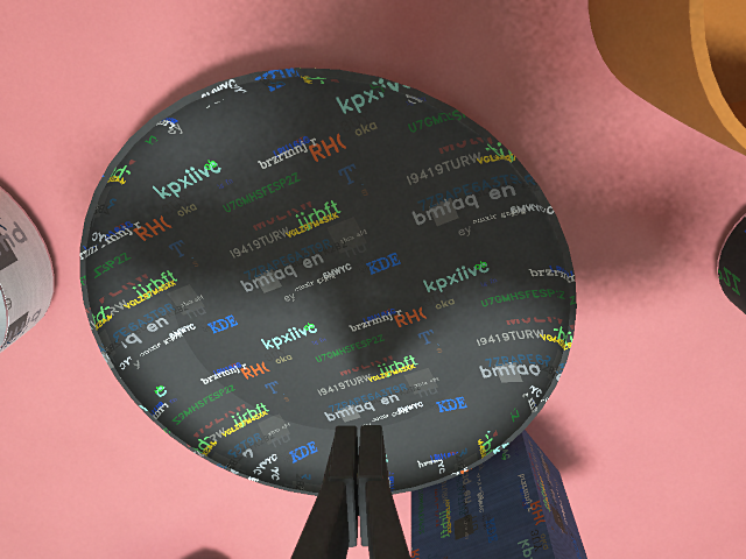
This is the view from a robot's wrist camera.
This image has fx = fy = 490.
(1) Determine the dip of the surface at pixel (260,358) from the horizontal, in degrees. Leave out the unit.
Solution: 0
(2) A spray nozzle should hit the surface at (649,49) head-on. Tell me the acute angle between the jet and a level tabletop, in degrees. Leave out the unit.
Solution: 3
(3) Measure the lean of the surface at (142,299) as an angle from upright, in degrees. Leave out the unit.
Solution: 68
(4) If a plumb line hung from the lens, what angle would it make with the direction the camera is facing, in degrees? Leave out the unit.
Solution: 28
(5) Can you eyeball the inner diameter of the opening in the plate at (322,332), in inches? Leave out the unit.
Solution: 7
